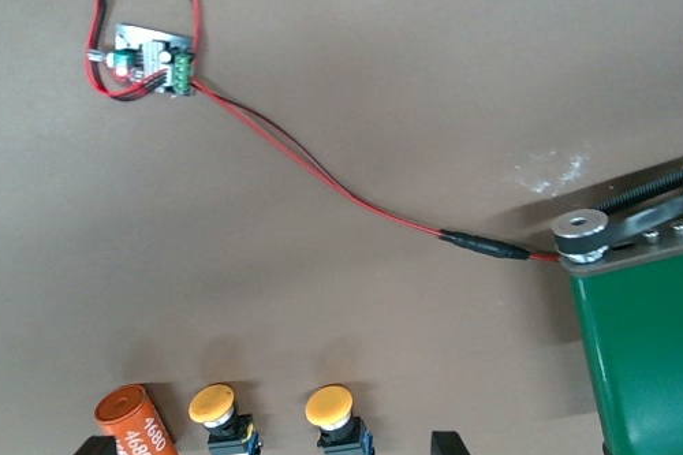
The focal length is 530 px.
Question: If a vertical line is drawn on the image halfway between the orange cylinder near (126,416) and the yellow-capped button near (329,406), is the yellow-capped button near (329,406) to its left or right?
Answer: right

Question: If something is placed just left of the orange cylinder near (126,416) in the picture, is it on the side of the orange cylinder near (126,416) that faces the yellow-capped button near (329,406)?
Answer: no

